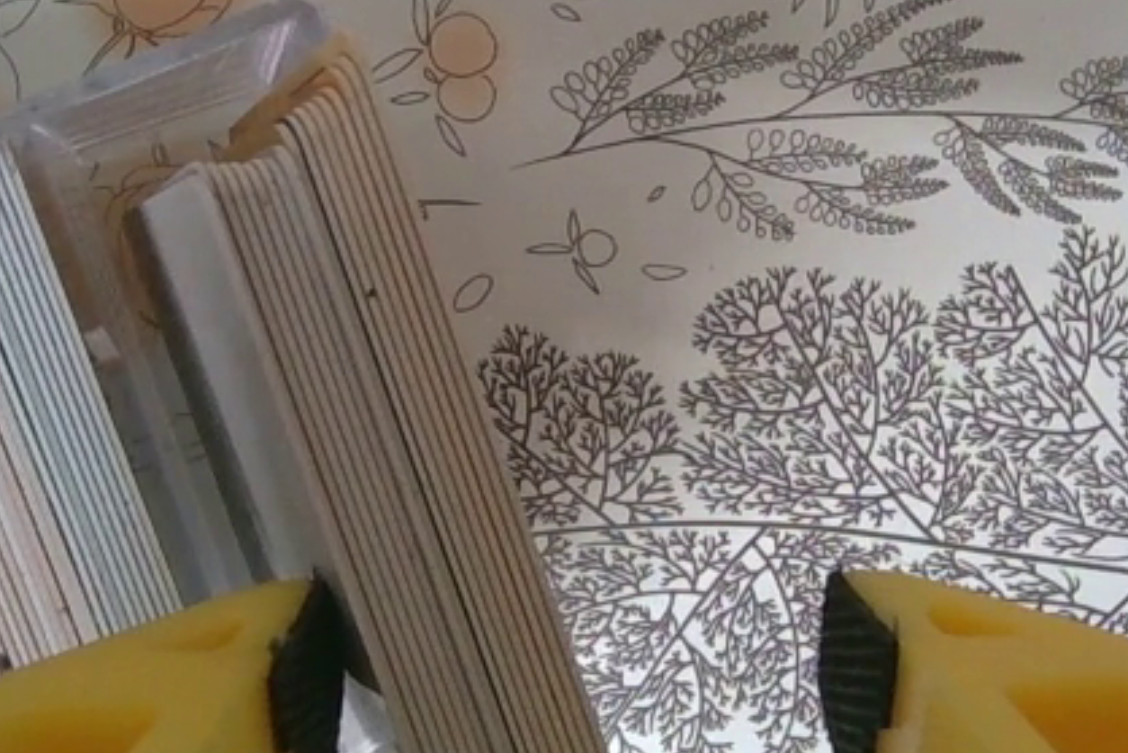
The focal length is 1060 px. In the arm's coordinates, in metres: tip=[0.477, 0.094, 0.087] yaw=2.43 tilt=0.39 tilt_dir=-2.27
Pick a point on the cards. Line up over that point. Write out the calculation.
Cards: pixel (406, 389)
Going straight down, the gripper lands at: (581, 430)
Error right in the image ≈ -0.015 m
Error up in the image ≈ 0.021 m
Image right, in the arm's axes = (cos(yaw), sin(yaw)) = (cos(2.43), sin(2.43)) = (-0.757, 0.653)
Image up, in the arm's axes = (-sin(yaw), cos(yaw)) = (-0.653, -0.757)
Move = error right × image right + error up × image up = -0.015 × (-0.757, 0.653) + 0.021 × (-0.653, -0.757) = (-0.002, -0.026) m
Goal = tip + move = (0.477, 0.094) + (-0.002, -0.026) = (0.475, 0.068) m
Distance to move = √((-0.002)² + (-0.026)²) = 0.026 m
Lined up before the move (within 0.02 m)? 0.026 ≥ 0.02, so no
